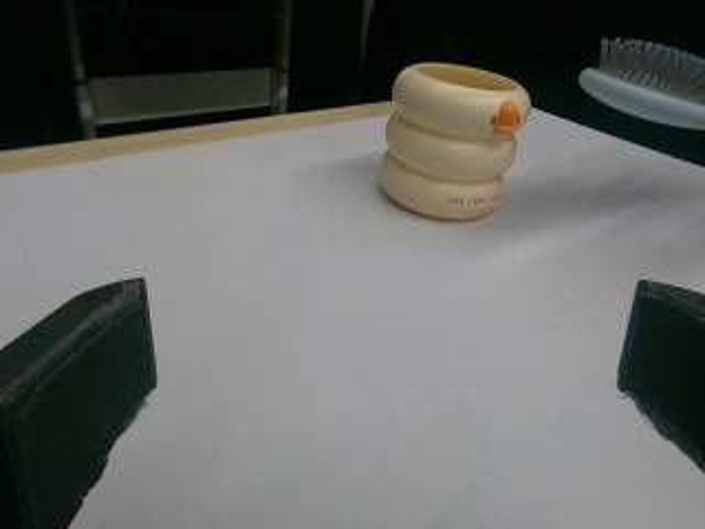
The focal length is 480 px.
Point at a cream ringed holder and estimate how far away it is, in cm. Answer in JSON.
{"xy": [465, 102], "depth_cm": 32.0}
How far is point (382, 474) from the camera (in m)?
0.184
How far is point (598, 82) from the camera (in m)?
0.320
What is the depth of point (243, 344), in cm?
23.4
